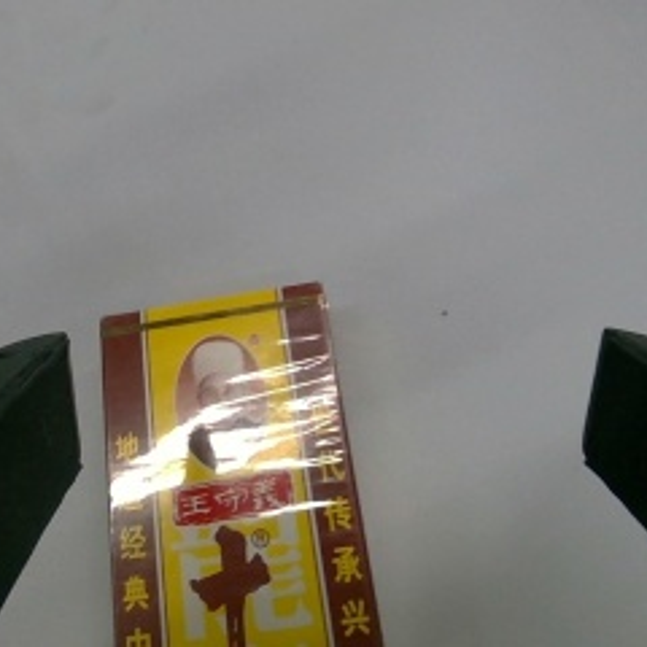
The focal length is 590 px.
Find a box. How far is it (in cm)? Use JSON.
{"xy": [238, 556], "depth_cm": 13.2}
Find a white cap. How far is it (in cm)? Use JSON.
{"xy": [217, 357], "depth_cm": 14.9}
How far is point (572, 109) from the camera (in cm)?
18.5
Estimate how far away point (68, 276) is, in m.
0.185
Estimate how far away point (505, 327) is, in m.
0.166
